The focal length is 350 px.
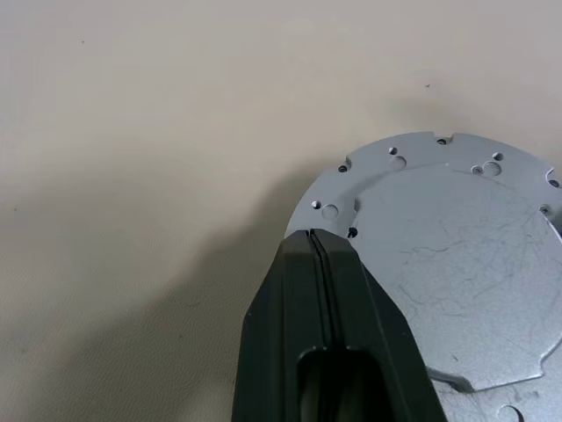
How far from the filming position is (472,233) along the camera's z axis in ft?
0.306

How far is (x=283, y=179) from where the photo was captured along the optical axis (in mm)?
146

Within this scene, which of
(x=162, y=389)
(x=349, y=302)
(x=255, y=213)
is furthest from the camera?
(x=255, y=213)

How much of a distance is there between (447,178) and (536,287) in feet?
0.122

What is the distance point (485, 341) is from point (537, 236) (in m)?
0.036

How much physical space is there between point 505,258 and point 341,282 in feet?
0.177

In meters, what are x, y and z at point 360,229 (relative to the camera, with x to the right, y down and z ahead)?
(0.022, 0.004, 0.093)

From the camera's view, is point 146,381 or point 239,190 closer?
point 146,381

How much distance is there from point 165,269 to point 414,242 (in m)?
0.081

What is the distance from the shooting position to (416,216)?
0.096m

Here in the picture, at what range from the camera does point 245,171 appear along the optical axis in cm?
14.6

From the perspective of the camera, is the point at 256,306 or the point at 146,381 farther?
the point at 146,381

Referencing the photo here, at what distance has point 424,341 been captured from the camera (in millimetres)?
77

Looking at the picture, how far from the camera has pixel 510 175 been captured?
10.4 centimetres

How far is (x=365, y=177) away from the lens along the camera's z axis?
104 mm

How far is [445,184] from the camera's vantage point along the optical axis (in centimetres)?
10.2

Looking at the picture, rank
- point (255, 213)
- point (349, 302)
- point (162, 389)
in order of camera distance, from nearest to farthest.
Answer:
point (349, 302), point (162, 389), point (255, 213)

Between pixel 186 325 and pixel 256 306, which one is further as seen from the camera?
pixel 186 325

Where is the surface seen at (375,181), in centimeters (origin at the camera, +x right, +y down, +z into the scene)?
(2.9, -1.0, 10.3)

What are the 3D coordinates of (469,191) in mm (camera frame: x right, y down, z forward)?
(57, -7, 101)

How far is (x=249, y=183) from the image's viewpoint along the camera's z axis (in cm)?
14.3

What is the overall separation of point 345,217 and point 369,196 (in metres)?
0.010

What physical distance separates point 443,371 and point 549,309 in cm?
3.3
